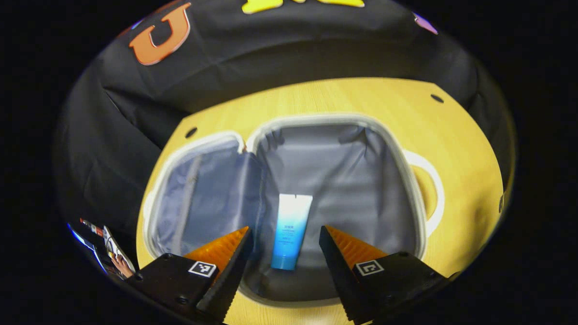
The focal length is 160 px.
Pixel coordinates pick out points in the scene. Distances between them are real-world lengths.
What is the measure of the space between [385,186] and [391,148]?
0.186ft

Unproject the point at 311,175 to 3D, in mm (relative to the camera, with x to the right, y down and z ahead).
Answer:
(34, 22, 227)

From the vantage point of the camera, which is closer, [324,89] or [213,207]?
[213,207]

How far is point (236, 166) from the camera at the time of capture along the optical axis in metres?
0.19

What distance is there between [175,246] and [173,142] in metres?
0.42

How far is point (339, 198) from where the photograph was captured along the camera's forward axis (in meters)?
0.20

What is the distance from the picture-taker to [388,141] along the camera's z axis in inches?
6.63

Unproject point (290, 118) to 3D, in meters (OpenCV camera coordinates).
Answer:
(0.002, -0.077, 0.225)

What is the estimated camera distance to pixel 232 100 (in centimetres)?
46.1

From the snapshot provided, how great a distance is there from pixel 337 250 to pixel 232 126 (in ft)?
1.25

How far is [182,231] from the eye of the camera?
0.558 ft

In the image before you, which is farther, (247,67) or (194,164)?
(247,67)

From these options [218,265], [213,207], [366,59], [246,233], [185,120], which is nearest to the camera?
[218,265]

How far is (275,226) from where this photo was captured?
17.9 cm

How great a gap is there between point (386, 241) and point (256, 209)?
0.551 feet

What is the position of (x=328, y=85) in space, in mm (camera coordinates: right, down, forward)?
(118, -263, 395)

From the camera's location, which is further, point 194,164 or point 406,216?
point 194,164

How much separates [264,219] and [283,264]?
0.07m

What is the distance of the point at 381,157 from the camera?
187 mm

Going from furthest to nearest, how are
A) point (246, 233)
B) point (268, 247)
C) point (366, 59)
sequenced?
point (366, 59) > point (268, 247) > point (246, 233)

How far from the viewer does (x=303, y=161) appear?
9.59 inches

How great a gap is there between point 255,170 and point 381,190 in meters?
0.17

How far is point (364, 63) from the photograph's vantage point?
12.90 inches
